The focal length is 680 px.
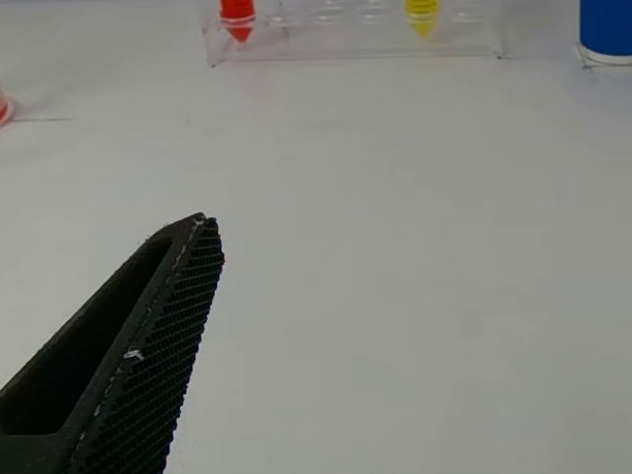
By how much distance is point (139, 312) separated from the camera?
4.01 inches

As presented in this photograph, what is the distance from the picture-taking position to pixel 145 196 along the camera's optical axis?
41.7cm

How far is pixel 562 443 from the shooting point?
0.791ft

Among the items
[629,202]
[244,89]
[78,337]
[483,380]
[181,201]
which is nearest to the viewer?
[78,337]

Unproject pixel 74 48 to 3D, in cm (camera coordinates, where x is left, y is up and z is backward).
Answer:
(20.4, 16.2, -62.6)

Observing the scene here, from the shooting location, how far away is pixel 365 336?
300mm

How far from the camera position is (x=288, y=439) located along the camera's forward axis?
0.263m

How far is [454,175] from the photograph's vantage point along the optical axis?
0.398 m

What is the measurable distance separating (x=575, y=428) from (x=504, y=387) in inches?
1.31

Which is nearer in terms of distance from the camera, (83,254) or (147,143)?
(83,254)

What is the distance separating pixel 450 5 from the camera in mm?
541

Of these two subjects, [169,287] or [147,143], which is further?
[147,143]

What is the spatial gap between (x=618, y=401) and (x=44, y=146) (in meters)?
0.396

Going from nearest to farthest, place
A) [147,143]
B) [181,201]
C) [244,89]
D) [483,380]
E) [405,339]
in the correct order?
[483,380]
[405,339]
[181,201]
[147,143]
[244,89]

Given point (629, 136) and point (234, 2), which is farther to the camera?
point (234, 2)

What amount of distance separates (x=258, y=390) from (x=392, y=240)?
113 mm

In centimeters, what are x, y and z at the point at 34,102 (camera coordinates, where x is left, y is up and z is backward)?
(20.4, 9.9, -54.0)

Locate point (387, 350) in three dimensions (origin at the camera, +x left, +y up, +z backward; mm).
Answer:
(-32, -50, -293)

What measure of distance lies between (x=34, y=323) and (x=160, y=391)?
261 mm

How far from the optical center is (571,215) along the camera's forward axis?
1.157 feet

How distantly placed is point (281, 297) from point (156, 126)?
21.1cm

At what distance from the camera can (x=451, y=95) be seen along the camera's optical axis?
48.2 cm

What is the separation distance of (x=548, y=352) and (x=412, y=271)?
0.267 feet
